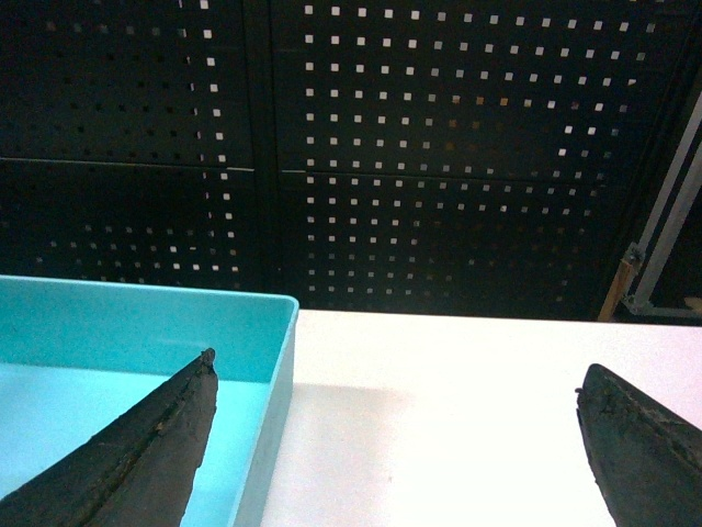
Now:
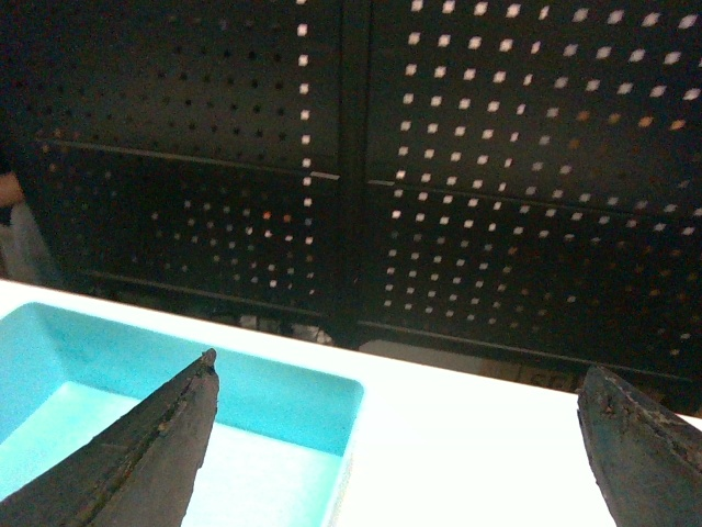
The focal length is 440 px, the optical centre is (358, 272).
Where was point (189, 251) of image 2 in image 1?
[107, 258]
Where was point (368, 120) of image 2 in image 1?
[275, 114]
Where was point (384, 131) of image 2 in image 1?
[291, 123]
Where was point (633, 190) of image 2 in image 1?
[504, 160]
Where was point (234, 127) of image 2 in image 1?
[147, 129]
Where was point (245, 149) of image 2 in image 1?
[160, 150]
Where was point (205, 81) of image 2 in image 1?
[115, 86]
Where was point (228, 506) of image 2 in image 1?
hidden
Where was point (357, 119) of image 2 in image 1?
[265, 113]
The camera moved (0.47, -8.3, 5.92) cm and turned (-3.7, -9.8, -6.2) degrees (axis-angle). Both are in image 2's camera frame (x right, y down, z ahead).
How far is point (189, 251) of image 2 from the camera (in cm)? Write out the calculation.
In image 1: (107, 258)
Lens distortion: small
Without the rotation = (107, 258) rotated by (3.7, 9.8, 6.2) degrees = (202, 210)
Parallax in y = 210 - 251 = -41 px
Pixels from centre = 210 - 272 = -62 px
Depth = (focal length * move down - pixels from centre * move ahead) / parallax = (440 * (-8.3) - (-62) * 5.92) / (-41) = (-3652 - (-367.04)) / (-41) = -3284.96 / (-41) = 80.1 cm
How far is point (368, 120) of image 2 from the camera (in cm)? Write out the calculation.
In image 1: (275, 114)
Lens distortion: small
Without the rotation = (275, 114) rotated by (3.7, 9.8, 6.2) degrees = (369, 80)
Parallax in y = 80 - 120 = -40 px
Pixels from centre = 80 - 272 = -192 px
Depth = (focal length * move down - pixels from centre * move ahead) / parallax = (440 * (-8.3) - (-192) * 5.92) / (-40) = (-3652 - (-1136.64)) / (-40) = -2515.36 / (-40) = 62.9 cm
